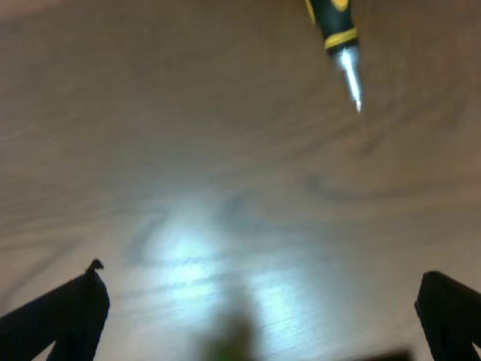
Operator: How much approach distance remains between the fingertips and the yellow-and-black handle? Answer in inches. No need to be exact. Reply in plain English.
Robot: 7 in.
Operator: which way in the cam pic up or down so the jaws face the yellow-and-black handle
Reply in plain English.
Robot: Up, in its own frame.
Operator: Tell me whether the yellow-and-black screwdriver is left or right of the end effector. Reply in plain English.
Robot: Should be right.
Operator: 4 in forward along the gripper axis — would that still leave it short of the yellow-and-black screwdriver?
Robot: Yes
Operator: sideways move needed to align with the yellow-and-black handle? Answer in inches. No need to be exact. Reply in plain English.
Robot: For the yellow-and-black handle: 2 in right.
Operator: For the tool to point directly at the yellow-and-black screwdriver, does it move up or down in the camera picture? Reply in plain English.
Robot: Up from the camera's view.
